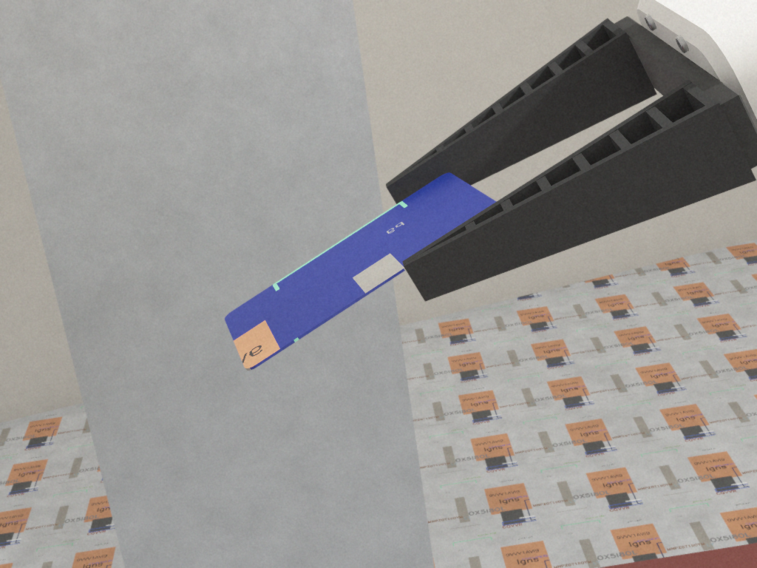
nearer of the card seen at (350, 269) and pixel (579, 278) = The card seen at (350, 269)
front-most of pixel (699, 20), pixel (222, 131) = Pixel (699, 20)
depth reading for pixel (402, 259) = 368 mm
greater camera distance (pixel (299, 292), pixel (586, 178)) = Pixel (299, 292)
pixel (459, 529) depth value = 2250 mm
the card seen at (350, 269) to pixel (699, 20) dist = 122 mm
